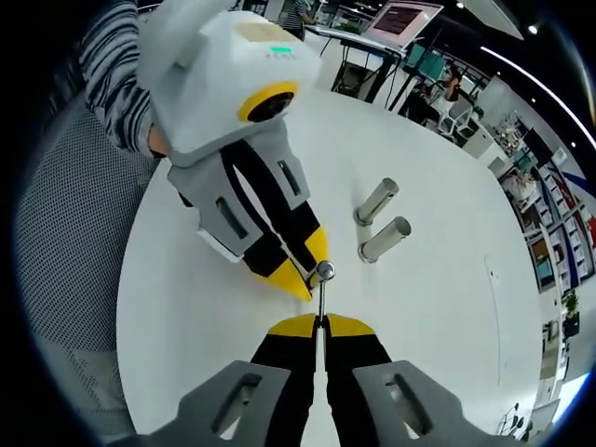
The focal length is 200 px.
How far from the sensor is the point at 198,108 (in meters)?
0.050

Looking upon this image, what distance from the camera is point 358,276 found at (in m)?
0.196

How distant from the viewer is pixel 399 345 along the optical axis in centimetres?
16.8

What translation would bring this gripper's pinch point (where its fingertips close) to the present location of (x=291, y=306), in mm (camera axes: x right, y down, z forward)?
(-20, 8, 39)

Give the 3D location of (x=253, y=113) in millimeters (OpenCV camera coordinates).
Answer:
(-22, -46, 67)

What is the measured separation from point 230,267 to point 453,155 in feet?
2.181

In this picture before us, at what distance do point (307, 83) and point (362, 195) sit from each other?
20.2 centimetres

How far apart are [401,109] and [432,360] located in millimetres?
2270

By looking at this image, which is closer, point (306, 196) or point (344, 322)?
point (344, 322)

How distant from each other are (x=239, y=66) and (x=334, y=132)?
0.990 feet

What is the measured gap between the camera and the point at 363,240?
219 millimetres

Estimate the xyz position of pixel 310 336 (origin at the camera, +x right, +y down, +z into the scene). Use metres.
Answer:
(0.001, 0.051, 0.083)

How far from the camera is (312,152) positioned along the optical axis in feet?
0.886

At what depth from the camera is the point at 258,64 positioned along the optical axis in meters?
0.045

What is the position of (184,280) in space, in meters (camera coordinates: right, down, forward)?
(-0.113, 0.048, 0.149)

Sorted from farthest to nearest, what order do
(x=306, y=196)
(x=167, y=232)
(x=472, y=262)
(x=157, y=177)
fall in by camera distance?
(x=472, y=262)
(x=157, y=177)
(x=167, y=232)
(x=306, y=196)

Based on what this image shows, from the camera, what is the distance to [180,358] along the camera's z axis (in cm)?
11.3

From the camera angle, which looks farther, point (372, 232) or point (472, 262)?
point (472, 262)

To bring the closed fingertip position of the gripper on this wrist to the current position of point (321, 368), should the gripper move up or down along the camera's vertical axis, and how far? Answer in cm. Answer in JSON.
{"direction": "down", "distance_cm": 6.2}

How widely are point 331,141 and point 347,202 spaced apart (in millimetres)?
124

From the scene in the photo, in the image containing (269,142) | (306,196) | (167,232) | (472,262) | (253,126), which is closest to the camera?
(253,126)

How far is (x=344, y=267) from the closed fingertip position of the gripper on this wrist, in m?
0.081

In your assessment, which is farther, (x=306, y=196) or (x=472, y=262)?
(x=472, y=262)

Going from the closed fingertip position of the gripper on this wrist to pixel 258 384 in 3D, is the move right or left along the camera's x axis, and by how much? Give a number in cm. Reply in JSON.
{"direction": "left", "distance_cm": 2.0}

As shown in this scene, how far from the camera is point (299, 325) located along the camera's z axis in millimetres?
94

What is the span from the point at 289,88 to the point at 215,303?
0.164m

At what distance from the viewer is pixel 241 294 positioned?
0.159 m
